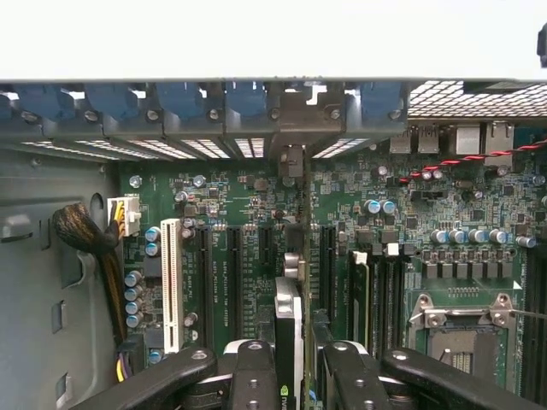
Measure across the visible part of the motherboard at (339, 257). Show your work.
Real size ≈ 27.4 cm
Edges: (124, 241), (525, 272)
Size in pixels = sqrt((525 - 124)^2 + (272 - 241)^2) = 402 px
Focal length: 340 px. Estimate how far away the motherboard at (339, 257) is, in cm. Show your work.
Depth = focal length * real size / size in pixels = 340 * 27.4 / 402 = 23.2 cm
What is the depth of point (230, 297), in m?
0.225
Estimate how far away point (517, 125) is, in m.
0.205
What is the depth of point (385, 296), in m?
0.225
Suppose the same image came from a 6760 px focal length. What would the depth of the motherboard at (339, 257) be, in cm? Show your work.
Depth = focal length * real size / size in pixels = 6760 * 27.4 / 402 = 460.8 cm
